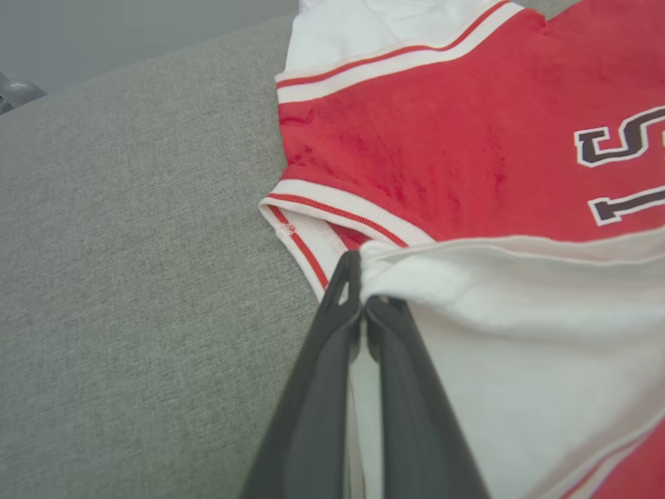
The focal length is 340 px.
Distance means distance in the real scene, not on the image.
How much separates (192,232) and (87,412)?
0.084 m

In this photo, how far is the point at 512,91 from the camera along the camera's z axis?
17.1 centimetres

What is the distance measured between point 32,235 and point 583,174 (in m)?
0.273

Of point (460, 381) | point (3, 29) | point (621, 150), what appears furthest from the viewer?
point (3, 29)

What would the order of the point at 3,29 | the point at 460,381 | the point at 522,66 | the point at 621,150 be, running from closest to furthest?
the point at 460,381 < the point at 621,150 < the point at 522,66 < the point at 3,29

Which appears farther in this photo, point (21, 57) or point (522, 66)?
point (21, 57)

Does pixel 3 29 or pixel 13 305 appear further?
pixel 3 29

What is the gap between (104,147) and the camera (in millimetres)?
195

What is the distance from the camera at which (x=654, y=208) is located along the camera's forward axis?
134 millimetres

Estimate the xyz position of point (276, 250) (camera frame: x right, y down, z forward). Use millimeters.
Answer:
(-25, 0, 154)

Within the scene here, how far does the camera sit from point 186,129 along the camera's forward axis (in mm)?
192

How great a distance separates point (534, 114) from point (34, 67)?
21.55 inches

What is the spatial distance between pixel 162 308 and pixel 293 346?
6.1 cm

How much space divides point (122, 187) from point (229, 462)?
0.143 metres

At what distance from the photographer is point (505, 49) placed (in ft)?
0.594

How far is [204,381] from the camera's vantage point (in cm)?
13.7

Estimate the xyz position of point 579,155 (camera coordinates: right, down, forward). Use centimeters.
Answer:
(11.7, -4.5, 15.1)

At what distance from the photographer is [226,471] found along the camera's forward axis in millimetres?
125

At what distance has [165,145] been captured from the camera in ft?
0.618

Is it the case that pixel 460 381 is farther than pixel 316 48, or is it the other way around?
pixel 316 48

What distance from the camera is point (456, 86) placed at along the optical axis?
17.5cm

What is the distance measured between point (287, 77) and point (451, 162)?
0.101 meters

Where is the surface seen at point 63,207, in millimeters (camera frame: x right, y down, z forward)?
(-141, -22, 181)
